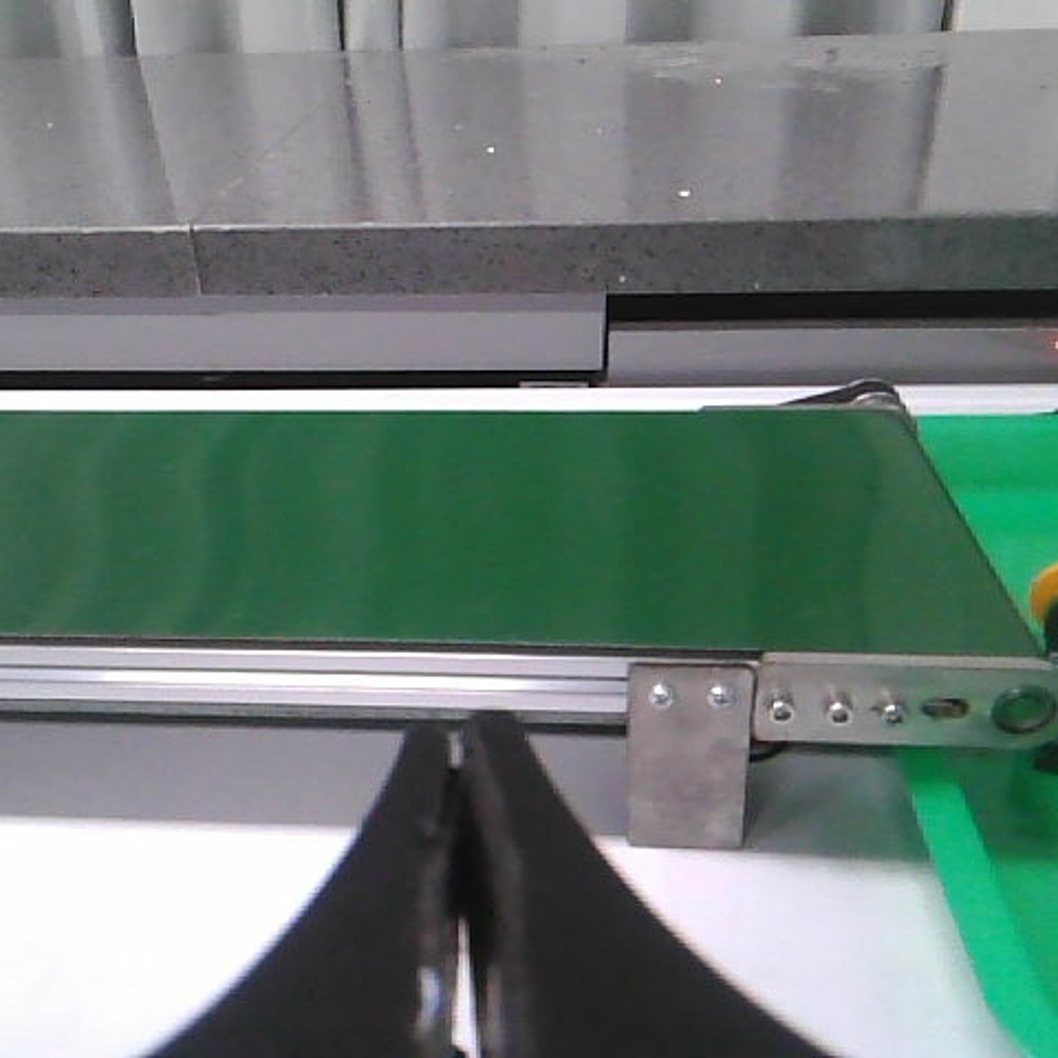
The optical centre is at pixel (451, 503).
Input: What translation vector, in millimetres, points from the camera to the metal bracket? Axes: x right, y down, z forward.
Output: (69, 71, 311)
